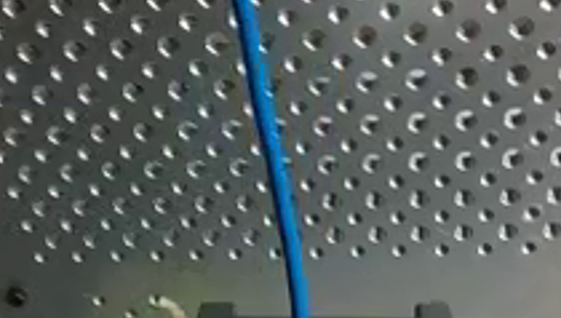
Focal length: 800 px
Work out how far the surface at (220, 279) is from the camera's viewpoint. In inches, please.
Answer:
15.9 inches
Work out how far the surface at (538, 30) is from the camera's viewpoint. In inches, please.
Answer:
12.3 inches
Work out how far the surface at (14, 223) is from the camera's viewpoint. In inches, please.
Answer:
15.7 inches
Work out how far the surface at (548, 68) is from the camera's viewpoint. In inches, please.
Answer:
12.6 inches
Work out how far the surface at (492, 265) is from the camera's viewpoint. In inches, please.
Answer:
14.8 inches
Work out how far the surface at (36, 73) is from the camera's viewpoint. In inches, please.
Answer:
13.8 inches
